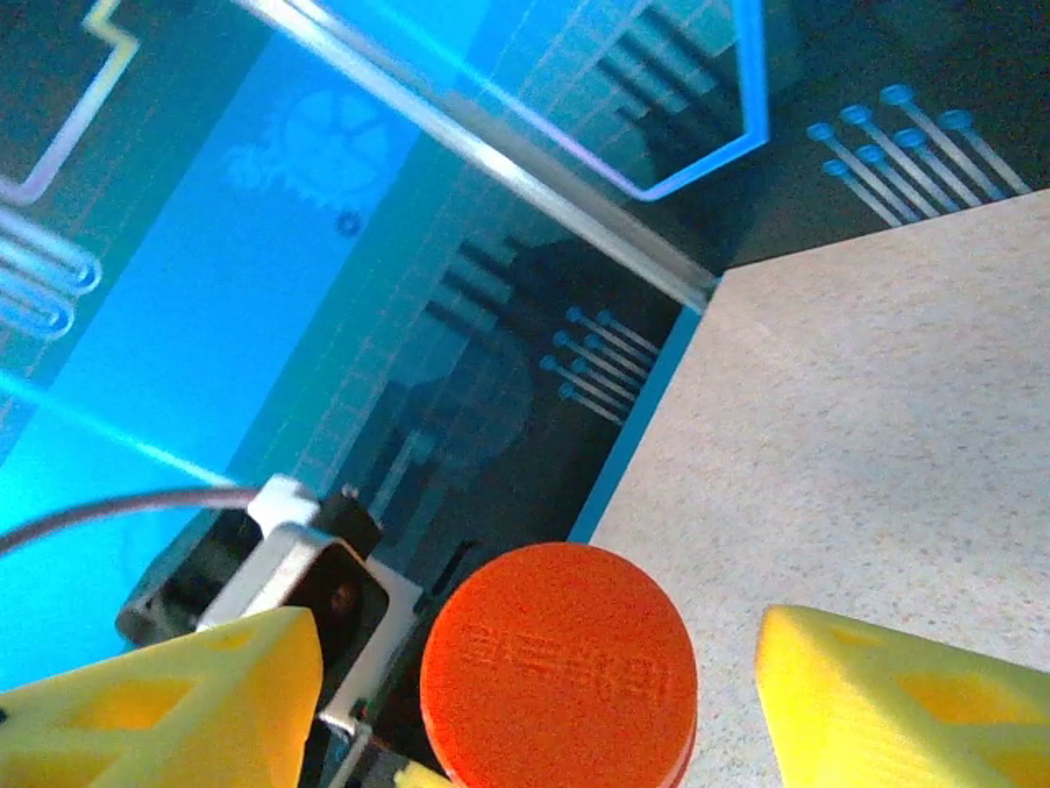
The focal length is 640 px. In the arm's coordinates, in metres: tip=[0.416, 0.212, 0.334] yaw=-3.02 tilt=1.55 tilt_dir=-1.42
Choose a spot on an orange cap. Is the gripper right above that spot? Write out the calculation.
Orange cap: at (558, 665)
Spot straight below the gripper: (704, 723)
Gap right in the picture ~ -0.016 m
Gap up in the picture ~ 0.013 m
Picture right, in the arm's axes = (cos(yaw), sin(yaw)) = (cos(-3.02), sin(-3.02)) = (-0.993, -0.121)
Picture up, in the arm's axes = (-sin(yaw), cos(yaw)) = (0.121, -0.993)
Move = gap right * picture right + gap up * picture up = -0.016 * (-0.993, -0.121) + 0.013 * (0.121, -0.993) = (0.017, -0.011) m
Target = tip + move = (0.416, 0.212) + (0.017, -0.011) = (0.433, 0.201) m
Distance to move = sqrt(0.017**2 + (-0.011)**2) = 0.02025 m
Lined up (within 0.02 m)? 0.02025 >= 0.02, so no
